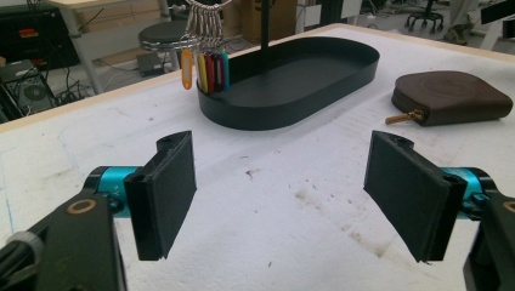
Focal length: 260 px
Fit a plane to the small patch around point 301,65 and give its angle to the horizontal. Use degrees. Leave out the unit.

2

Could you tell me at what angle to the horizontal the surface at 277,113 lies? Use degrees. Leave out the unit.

90

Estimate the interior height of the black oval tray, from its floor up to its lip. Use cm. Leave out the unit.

2.8

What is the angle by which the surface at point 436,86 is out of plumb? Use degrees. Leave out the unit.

87

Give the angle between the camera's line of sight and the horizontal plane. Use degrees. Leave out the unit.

38

